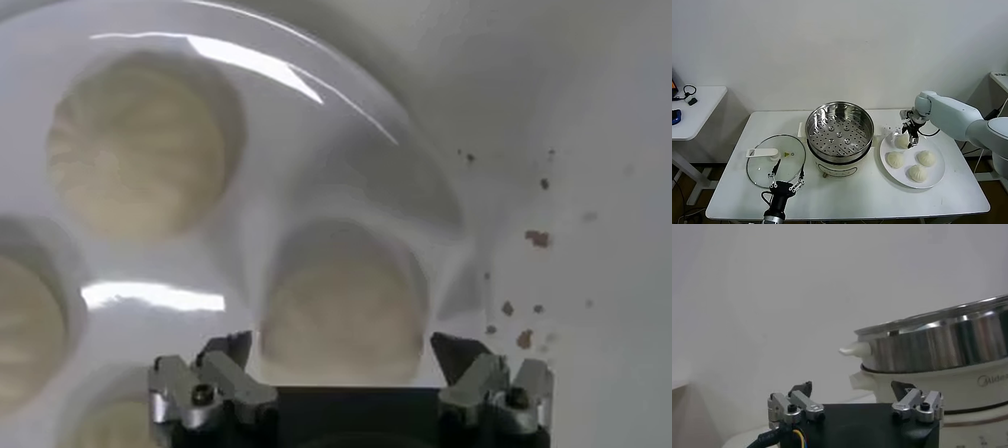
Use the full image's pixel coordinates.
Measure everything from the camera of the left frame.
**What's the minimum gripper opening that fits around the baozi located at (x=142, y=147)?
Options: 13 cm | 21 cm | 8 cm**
8 cm

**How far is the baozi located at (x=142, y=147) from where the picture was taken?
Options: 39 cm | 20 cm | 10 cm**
20 cm

